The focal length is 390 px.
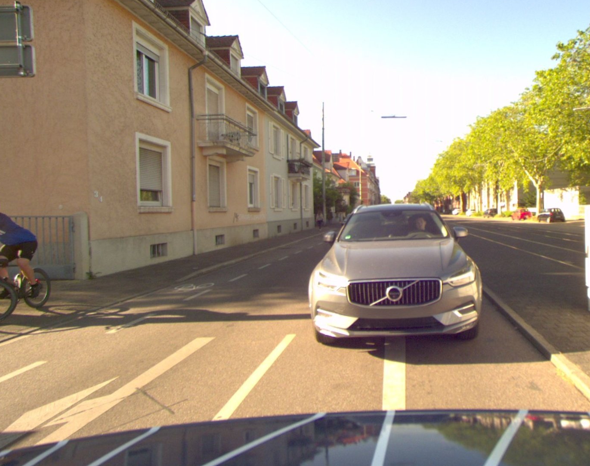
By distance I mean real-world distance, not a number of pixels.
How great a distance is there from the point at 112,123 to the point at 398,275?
394 inches

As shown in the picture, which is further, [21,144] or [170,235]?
[170,235]

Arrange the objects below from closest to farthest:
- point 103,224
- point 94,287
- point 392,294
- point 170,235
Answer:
point 392,294
point 94,287
point 103,224
point 170,235

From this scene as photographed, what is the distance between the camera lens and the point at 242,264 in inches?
554

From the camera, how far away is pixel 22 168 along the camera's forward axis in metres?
11.0

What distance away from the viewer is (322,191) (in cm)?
4121

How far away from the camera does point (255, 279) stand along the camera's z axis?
1086cm

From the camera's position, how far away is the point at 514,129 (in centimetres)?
3802

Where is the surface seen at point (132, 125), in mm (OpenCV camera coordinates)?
(-4285, -3028, 12258)

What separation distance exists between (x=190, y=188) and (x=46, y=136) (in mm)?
4904

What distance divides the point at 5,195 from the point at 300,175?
18.0 meters

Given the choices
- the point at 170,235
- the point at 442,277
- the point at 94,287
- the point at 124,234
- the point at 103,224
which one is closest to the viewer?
the point at 442,277

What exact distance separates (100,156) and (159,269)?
11.6 ft

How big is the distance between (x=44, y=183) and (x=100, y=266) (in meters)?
2.29

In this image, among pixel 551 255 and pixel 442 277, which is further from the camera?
pixel 551 255

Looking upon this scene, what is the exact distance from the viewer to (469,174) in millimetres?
64201

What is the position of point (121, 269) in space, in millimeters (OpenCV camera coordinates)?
(-4292, 920, 11765)

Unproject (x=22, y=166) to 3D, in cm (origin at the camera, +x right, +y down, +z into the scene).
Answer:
(-609, -160, 1100)

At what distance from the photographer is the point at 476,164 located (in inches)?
2509

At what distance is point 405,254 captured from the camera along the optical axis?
4671 mm

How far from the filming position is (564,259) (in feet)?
31.5

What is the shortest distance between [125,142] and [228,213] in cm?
674

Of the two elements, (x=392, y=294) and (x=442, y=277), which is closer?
(x=392, y=294)
